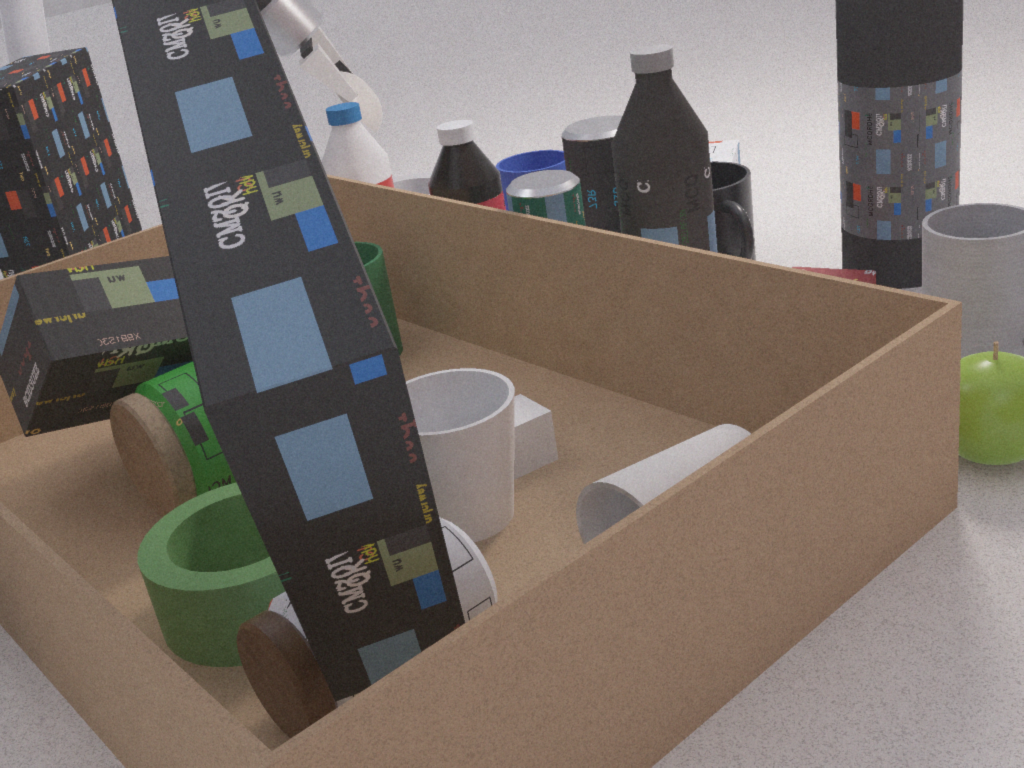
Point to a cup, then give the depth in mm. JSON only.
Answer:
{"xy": [468, 451], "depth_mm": 619}

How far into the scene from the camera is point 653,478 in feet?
1.855

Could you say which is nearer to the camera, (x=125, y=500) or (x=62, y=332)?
(x=62, y=332)

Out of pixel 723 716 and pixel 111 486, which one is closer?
pixel 723 716

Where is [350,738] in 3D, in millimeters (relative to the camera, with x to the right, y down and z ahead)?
(-52, 113, 368)

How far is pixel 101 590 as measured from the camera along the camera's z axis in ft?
2.187

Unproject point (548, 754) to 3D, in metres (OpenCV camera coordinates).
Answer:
(0.014, 0.141, 0.437)

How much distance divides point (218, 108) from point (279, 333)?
13.4cm

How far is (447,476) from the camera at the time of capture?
2.053ft

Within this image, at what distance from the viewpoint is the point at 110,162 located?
1.118 metres

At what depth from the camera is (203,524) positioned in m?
0.640

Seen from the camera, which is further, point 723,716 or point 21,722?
point 21,722

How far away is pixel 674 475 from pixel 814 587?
8.5 centimetres

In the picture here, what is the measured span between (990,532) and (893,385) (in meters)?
0.114

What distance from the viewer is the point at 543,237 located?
78.7 centimetres

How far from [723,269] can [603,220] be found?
1.078 feet

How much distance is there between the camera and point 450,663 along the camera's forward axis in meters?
0.390

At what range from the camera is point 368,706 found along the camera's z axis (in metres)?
0.370
